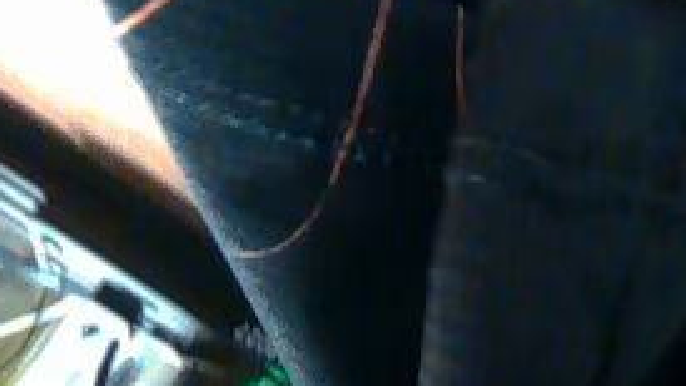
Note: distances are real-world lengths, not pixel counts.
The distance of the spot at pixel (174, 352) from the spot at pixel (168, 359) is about 5 mm.
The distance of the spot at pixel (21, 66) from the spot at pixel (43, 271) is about 85 mm.
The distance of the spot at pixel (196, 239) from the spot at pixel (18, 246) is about 71 mm.
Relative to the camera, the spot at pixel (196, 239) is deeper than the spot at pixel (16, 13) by 51 mm.
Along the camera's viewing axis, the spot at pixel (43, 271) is 325 mm out.
